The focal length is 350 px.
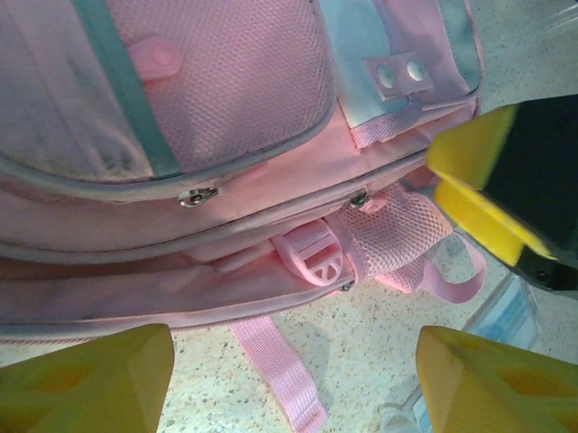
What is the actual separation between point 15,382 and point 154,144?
0.075 m

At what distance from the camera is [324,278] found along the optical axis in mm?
178

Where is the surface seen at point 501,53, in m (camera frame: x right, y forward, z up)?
(0.262, 0.428, 0.200)

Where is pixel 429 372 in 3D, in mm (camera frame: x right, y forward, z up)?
(35, 86, -39)

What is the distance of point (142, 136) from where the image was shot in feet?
0.371

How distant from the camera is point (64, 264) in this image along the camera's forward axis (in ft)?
0.421

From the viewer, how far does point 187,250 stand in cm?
15.2

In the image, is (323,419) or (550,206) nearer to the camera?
(550,206)

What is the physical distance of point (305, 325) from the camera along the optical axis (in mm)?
241

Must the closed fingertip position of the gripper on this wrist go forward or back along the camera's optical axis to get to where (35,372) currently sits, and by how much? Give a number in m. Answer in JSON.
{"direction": "back", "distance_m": 0.026}

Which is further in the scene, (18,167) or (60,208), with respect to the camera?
(60,208)

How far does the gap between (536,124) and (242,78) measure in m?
0.109

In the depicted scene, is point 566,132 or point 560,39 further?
point 560,39

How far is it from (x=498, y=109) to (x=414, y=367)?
0.776 ft

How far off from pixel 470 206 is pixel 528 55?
0.394m

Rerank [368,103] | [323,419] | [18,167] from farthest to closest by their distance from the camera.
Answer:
1. [323,419]
2. [368,103]
3. [18,167]

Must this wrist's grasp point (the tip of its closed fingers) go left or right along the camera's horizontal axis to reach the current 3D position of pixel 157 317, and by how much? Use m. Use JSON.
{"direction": "left", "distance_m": 0.053}

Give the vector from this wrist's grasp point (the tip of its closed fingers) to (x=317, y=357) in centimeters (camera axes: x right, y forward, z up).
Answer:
(1.9, 15.1, -6.4)

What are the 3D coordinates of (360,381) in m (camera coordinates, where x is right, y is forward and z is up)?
(0.054, 0.263, -0.124)

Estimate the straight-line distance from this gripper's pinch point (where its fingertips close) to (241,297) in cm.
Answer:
6.8

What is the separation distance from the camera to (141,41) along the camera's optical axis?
0.118 m

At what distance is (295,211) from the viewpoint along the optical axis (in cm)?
17.1

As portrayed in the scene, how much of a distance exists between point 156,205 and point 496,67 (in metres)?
0.447

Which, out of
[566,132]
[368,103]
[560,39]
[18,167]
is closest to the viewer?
[18,167]

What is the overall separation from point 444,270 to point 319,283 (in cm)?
20.3

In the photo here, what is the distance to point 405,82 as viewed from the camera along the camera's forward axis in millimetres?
205

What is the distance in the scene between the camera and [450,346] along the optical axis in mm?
76
